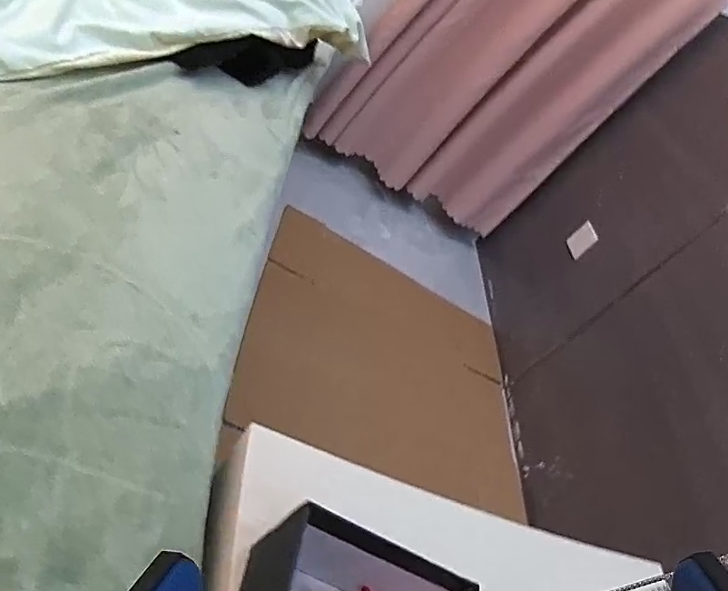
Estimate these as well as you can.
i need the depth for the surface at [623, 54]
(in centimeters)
140.2 centimeters
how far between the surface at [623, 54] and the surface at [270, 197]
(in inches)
53.2 inches
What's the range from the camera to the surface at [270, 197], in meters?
0.525 meters
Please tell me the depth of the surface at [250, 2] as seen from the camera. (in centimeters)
60.2 centimeters
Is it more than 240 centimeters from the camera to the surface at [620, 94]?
nope
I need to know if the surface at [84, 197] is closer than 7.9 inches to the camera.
nope
